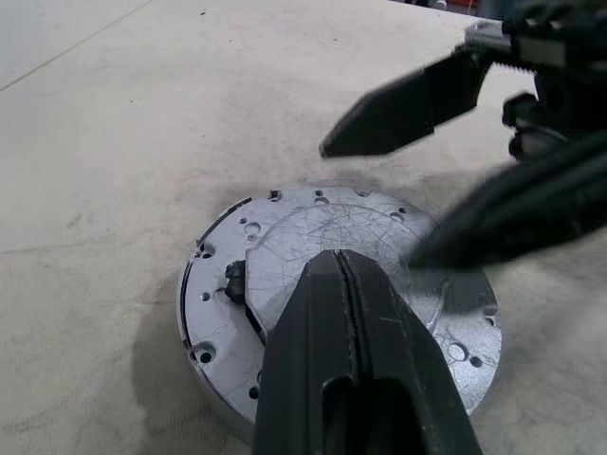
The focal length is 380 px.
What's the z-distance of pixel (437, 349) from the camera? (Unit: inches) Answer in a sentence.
The estimated depth of pixel (437, 349) from the camera is 2.5 in.

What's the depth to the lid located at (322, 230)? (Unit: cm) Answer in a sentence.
The distance from the camera to the lid located at (322, 230) is 12.5 cm.

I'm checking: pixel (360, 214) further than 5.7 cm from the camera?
yep

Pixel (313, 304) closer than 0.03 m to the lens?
nope

